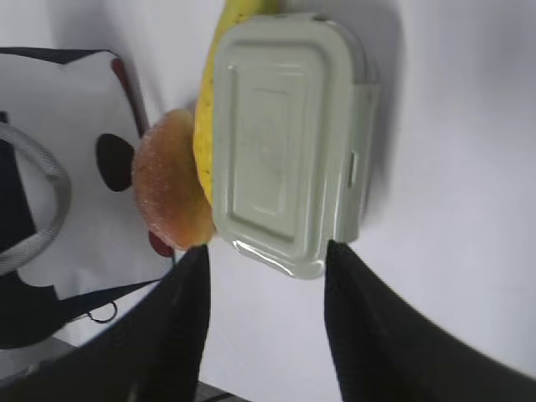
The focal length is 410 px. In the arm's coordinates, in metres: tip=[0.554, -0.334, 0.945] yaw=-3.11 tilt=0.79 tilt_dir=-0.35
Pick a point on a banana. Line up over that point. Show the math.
Banana: pixel (204, 131)
Where the gripper would land: (448, 197)
Gap right in the picture: about -0.162 m
Gap up in the picture: about 0.036 m
Picture right, in the arm's axes = (cos(yaw), sin(yaw)) = (cos(-3.11), sin(-3.11)) = (-1.000, -0.032)
Picture up, in the arm's axes = (-sin(yaw), cos(yaw)) = (0.032, -1.000)
Move = gap right * picture right + gap up * picture up = -0.162 * (-1.000, -0.032) + 0.036 * (0.032, -1.000) = (0.163, -0.031) m
New position = tip + move = (0.554, -0.334) + (0.163, -0.031) = (0.717, -0.365) m
Distance to move = sqrt(0.163^2 + (-0.031)^2) = 0.166 m
Already lined up (within 0.02 m)? 0.166 >= 0.02, so no
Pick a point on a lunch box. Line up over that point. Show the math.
Lunch box: pixel (285, 142)
Where the gripper would land: (448, 197)
Gap right in the picture: about -0.069 m
Gap up in the picture: about 0.032 m
Picture right, in the arm's axes = (cos(yaw), sin(yaw)) = (cos(-3.11), sin(-3.11)) = (-1.000, -0.032)
Picture up, in the arm's axes = (-sin(yaw), cos(yaw)) = (0.032, -1.000)
Move = gap right * picture right + gap up * picture up = -0.069 * (-1.000, -0.032) + 0.032 * (0.032, -1.000) = (0.070, -0.030) m
New position = tip + move = (0.554, -0.334) + (0.070, -0.030) = (0.624, -0.364) m
Distance to move = sqrt(0.070^2 + (-0.030)^2) = 0.076 m
Already lined up (within 0.02 m)? 0.076 >= 0.02, so no
